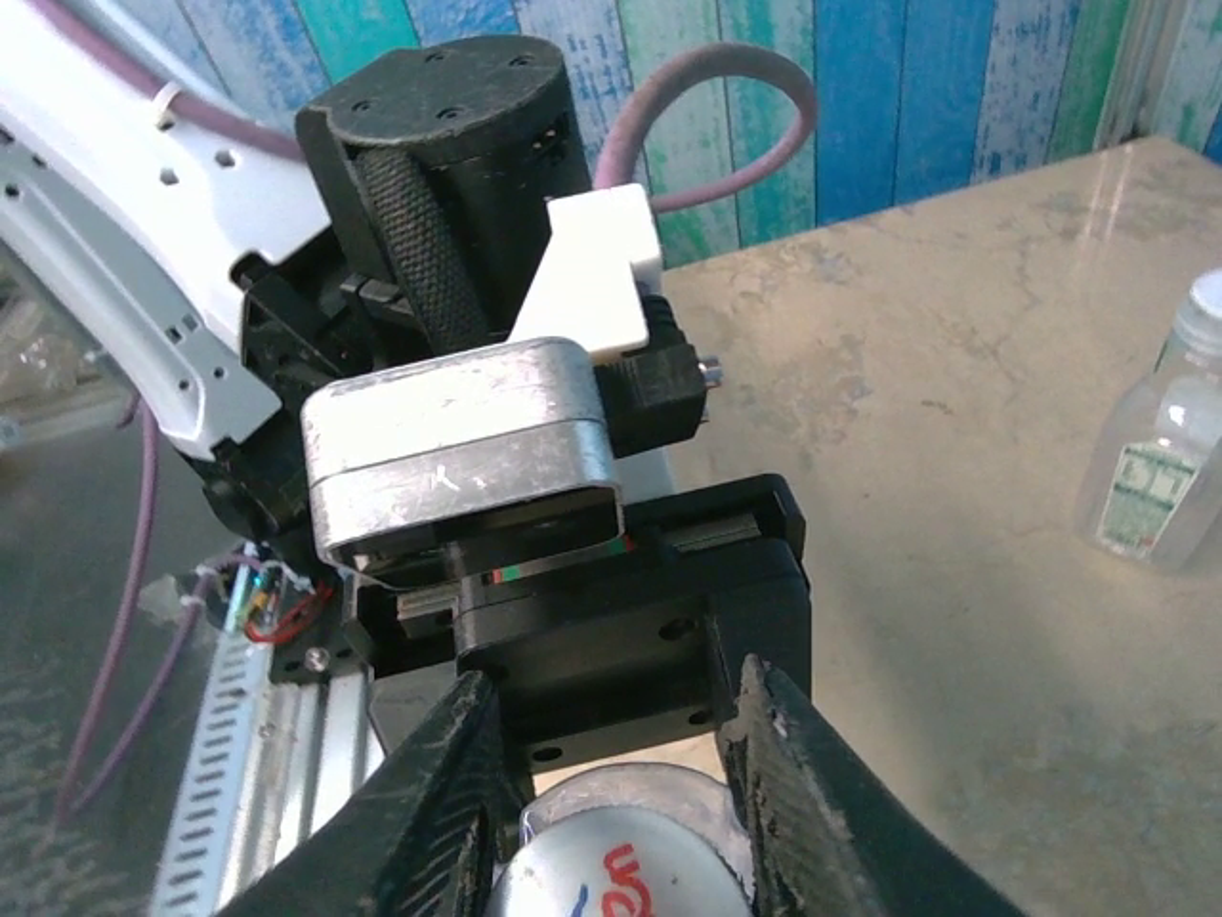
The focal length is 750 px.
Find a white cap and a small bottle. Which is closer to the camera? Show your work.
White cap: at (1198, 319), depth ≈ 31.5 cm
Small bottle: at (1152, 488), depth ≈ 36.8 cm
Depths: 31.5 < 36.8
Answer: white cap
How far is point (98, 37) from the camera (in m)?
0.239
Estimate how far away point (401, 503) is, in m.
0.096
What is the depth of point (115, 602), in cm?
55.9
